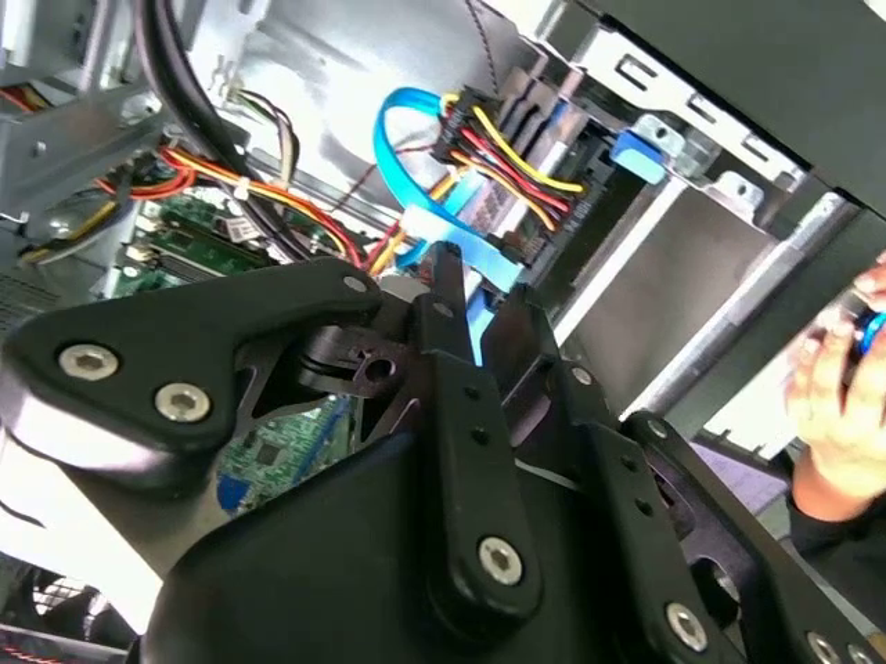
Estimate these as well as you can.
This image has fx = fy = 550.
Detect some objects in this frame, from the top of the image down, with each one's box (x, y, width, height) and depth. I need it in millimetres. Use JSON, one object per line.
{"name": "black cable", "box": [134, 0, 177, 261], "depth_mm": 185}
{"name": "black power connector", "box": [432, 87, 66, 76], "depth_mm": 169}
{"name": "green circuit board", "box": [114, 195, 238, 320], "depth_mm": 423}

